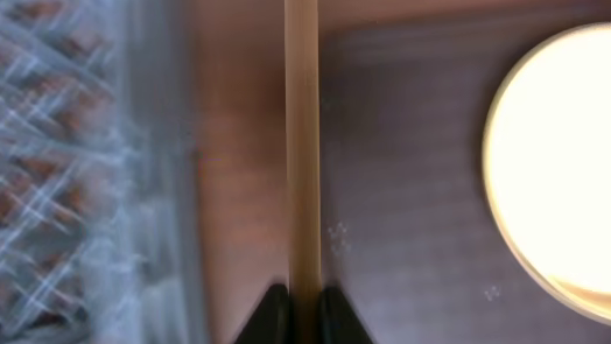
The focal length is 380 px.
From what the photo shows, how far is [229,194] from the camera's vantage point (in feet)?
0.81

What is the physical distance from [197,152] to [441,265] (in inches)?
6.81

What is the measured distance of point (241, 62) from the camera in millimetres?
257

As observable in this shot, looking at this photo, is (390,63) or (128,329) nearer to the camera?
(128,329)

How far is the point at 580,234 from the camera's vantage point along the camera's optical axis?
0.792ft

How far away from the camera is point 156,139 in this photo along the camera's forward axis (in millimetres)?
244

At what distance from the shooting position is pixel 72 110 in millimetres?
241

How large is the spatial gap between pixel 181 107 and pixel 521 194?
0.23 m

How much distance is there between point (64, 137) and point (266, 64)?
13.7 centimetres

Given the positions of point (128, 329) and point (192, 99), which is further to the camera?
point (192, 99)

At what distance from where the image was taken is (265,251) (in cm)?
24.1

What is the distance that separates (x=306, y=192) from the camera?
0.10m

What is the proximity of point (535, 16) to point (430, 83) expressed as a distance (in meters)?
0.09

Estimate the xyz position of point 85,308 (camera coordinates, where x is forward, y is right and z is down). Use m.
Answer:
(0.227, -0.132, 0.082)

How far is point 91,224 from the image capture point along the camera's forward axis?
0.767ft

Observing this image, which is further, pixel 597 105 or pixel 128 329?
pixel 597 105

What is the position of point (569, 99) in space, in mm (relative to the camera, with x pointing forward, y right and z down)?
(251, 177, -49)

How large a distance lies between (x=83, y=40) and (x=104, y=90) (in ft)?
0.12

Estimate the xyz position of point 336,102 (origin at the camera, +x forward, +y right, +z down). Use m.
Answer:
(0.252, 0.020, -0.047)

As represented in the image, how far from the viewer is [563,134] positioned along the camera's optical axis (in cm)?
24.9

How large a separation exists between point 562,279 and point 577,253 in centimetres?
2.0
